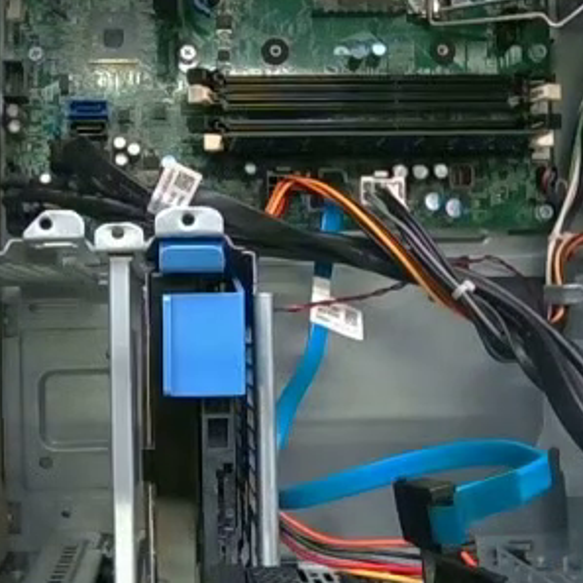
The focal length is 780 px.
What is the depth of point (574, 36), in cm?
35.9
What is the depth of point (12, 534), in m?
0.34
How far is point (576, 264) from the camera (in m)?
0.32
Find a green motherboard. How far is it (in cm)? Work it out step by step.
Location: (291, 16)
Edge pixels: (6, 26), (546, 26)
Size in the image = 546 − 6 = 540 px
Real size ≈ 23.9 cm
Distance from the camera = focal length × real size / size in the image = 780 × 23.9 / 540 = 34.5 cm
